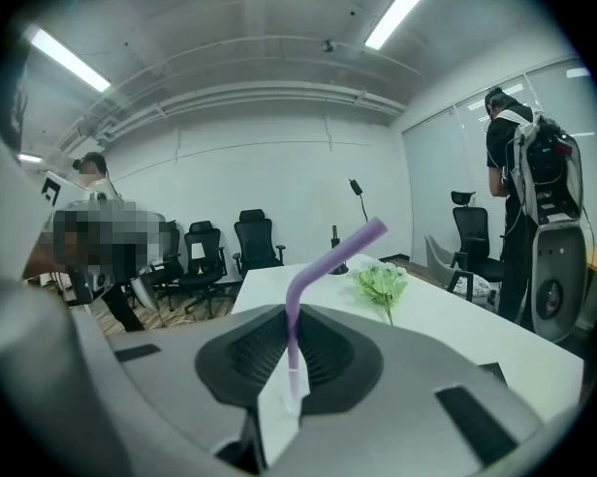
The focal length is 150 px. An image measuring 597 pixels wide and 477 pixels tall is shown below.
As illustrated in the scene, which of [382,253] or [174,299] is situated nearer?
[174,299]

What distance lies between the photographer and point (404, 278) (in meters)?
0.369

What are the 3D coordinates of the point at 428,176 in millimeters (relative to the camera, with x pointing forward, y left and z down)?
(1797, -2110, -992)

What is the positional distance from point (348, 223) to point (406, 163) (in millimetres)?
1625

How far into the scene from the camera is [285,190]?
2123 millimetres

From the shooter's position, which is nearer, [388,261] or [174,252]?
[174,252]

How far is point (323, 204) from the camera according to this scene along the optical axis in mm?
2241

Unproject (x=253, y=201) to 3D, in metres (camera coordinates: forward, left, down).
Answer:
(2.069, 0.665, -0.543)

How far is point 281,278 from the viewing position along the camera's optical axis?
590mm

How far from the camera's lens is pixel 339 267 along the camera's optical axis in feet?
1.896

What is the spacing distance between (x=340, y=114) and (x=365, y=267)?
2.949 meters

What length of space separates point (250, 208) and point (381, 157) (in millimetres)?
2506

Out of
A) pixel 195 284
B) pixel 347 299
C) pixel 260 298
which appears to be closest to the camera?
pixel 347 299

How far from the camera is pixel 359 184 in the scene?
2295 millimetres

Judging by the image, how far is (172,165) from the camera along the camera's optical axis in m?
1.775

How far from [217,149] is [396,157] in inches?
127.47

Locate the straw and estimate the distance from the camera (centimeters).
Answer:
(331,254), 8.5 centimeters

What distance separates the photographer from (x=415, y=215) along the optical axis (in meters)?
2.230
